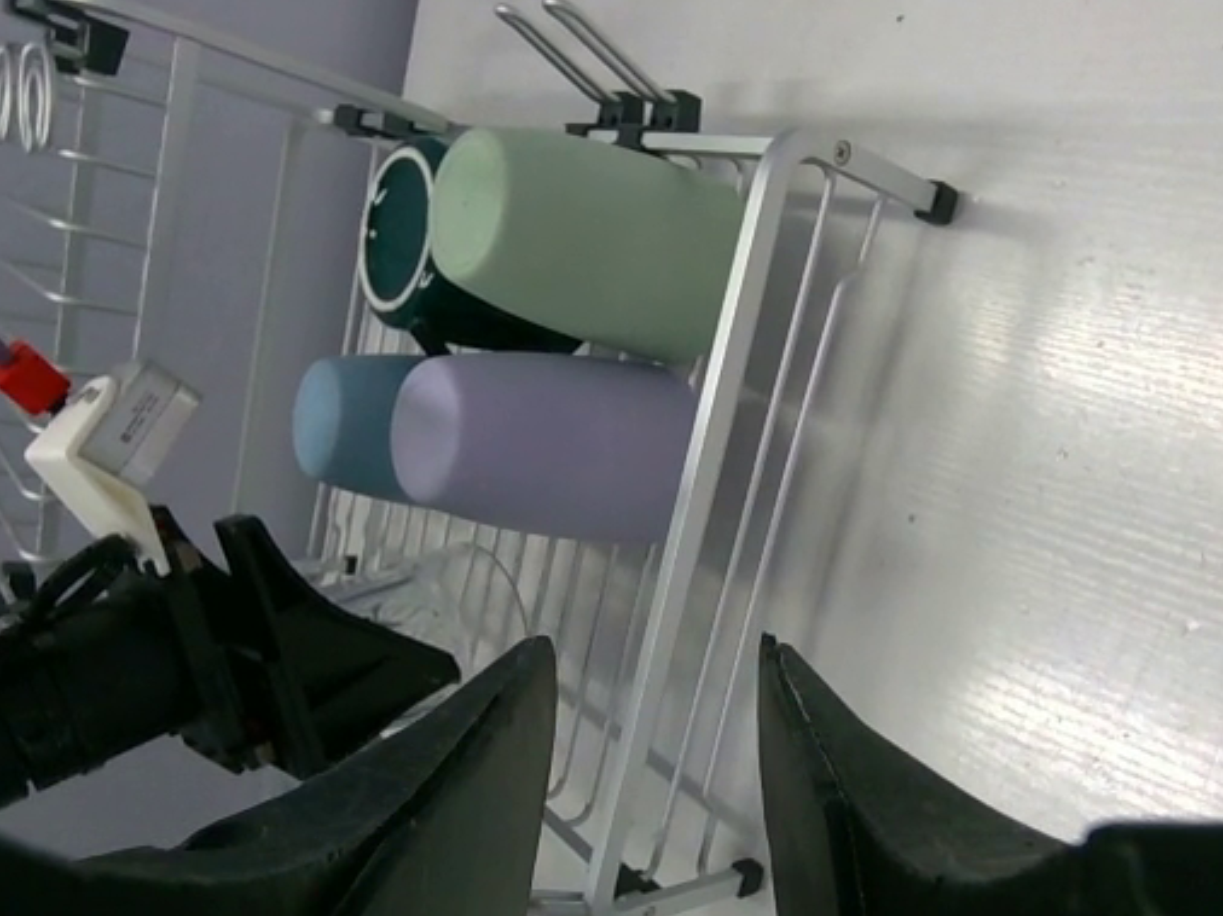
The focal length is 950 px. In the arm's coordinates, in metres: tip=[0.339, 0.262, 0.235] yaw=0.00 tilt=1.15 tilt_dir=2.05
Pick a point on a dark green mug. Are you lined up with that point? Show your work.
Dark green mug: at (412, 296)
Spot straight below the gripper: (1178, 632)
Offset right in the image ≈ -0.240 m
Offset up in the image ≈ 0.135 m
Image right, in the arm's axes = (cos(yaw), sin(yaw)) = (cos(0.00), sin(0.00)) = (1.000, 0.000)
Image up, in the arm's axes = (-sin(yaw), cos(yaw)) = (0.000, 1.000)
Move = offset right * image right + offset up * image up = -0.240 * (1.000, 0.000) + 0.135 * (0.000, 1.000) = (-0.240, 0.135) m
New position = tip + move = (0.339, 0.262) + (-0.240, 0.135) = (0.099, 0.397) m
Distance to move = sqrt((-0.240)^2 + 0.135^2) = 0.275 m
Lined up (within 0.02 m)? 0.275 >= 0.02, so no
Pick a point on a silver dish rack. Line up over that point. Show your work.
Silver dish rack: at (653, 627)
Spot straight below the gripper: (1178, 632)
Offset right in the image ≈ -0.146 m
Offset up in the image ≈ 0.001 m
Image right, in the arm's axes = (cos(yaw), sin(yaw)) = (cos(0.00), sin(0.00)) = (1.000, 0.000)
Image up, in the arm's axes = (-sin(yaw), cos(yaw)) = (0.000, 1.000)
Move = offset right * image right + offset up * image up = -0.146 * (1.000, 0.000) + 0.001 * (0.000, 1.000) = (-0.146, 0.001) m
New position = tip + move = (0.339, 0.262) + (-0.146, 0.001) = (0.193, 0.263) m
Distance to move = sqrt((-0.146)^2 + 0.001^2) = 0.146 m
Lined up to begin with (within 0.02 m)? 0.146 >= 0.02, so no
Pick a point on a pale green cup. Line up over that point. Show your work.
Pale green cup: at (595, 240)
Spot straight below the gripper: (1178, 632)
Offset right in the image ≈ -0.143 m
Offset up in the image ≈ 0.135 m
Image right, in the arm's axes = (cos(yaw), sin(yaw)) = (cos(0.00), sin(0.00)) = (1.000, 0.000)
Image up, in the arm's axes = (-sin(yaw), cos(yaw)) = (0.000, 1.000)
Move = offset right * image right + offset up * image up = -0.143 * (1.000, 0.000) + 0.135 * (0.000, 1.000) = (-0.143, 0.135) m
New position = tip + move = (0.339, 0.262) + (-0.143, 0.135) = (0.196, 0.397) m
Distance to move = sqrt((-0.143)^2 + 0.135^2) = 0.197 m
Lined up to begin with (within 0.02 m)? 0.197 >= 0.02, so no
